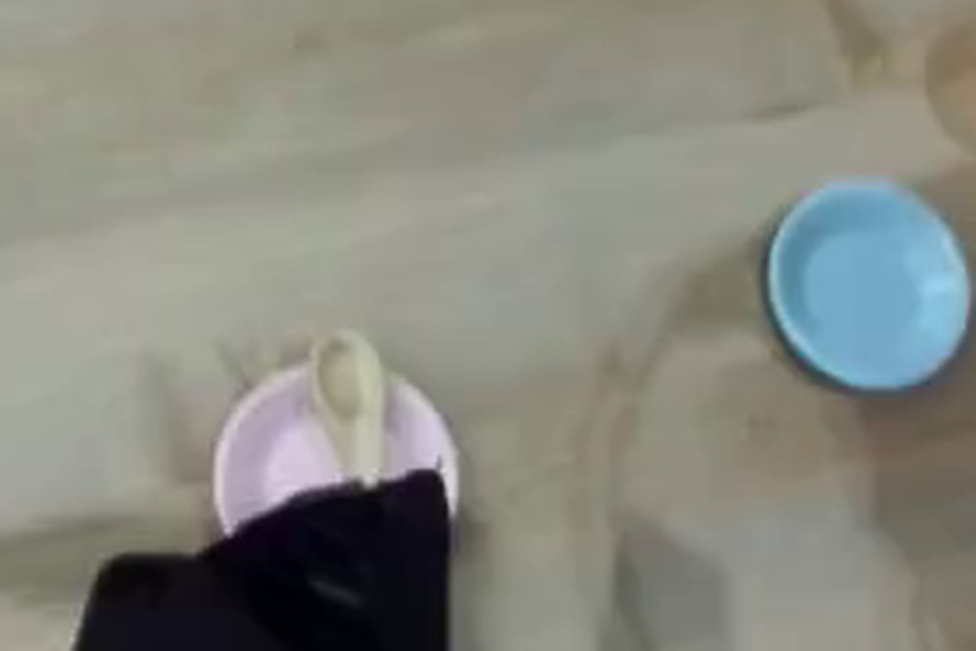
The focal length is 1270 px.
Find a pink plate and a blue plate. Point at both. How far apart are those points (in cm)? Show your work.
Pink plate: at (271, 453), depth ≈ 41.2 cm
Blue plate: at (869, 295), depth ≈ 46.9 cm
Difference in the image plane ≈ 22.0 cm
Depth difference = 46.9 − 41.2 = 5.7 cm
Total distance = √(difference in the image plane² + depth difference²) = √(22.0² + 5.7²) = 22.7 cm
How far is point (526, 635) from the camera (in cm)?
42.4
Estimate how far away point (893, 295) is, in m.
0.471
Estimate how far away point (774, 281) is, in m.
0.454
